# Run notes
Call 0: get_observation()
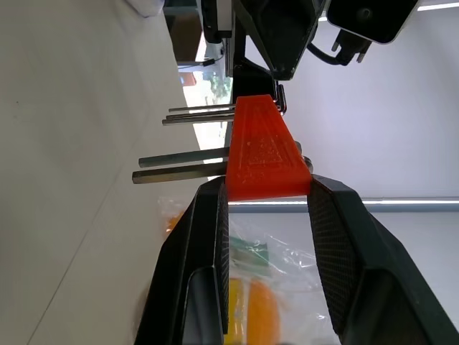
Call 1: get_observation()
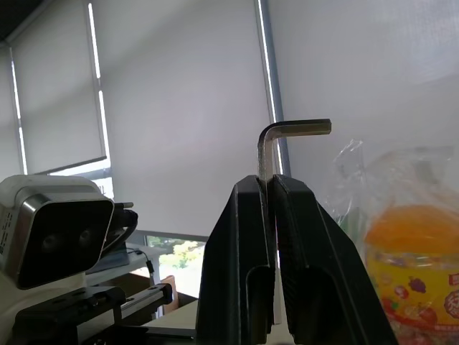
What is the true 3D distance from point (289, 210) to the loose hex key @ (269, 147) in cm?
Around 3.1 cm
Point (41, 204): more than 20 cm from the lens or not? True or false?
False
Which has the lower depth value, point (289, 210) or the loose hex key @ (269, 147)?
Point (289, 210)
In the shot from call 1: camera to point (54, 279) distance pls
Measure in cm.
Around 12.6 cm
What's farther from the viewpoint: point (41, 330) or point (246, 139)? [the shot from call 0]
Point (41, 330)
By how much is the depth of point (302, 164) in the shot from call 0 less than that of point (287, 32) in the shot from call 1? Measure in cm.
67.1 cm
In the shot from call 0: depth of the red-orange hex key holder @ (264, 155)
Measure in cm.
Around 10.8 cm
